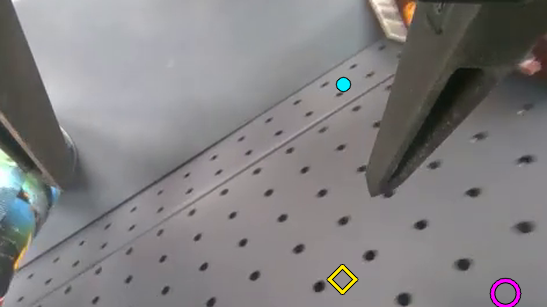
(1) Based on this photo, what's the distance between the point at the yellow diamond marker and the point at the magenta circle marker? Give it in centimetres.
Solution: 5.7 centimeters
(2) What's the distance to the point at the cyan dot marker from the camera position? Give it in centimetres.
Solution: 27.2 centimeters
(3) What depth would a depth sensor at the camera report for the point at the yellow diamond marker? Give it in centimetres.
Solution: 15.9 centimeters
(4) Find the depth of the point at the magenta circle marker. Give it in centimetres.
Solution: 12.6 centimeters
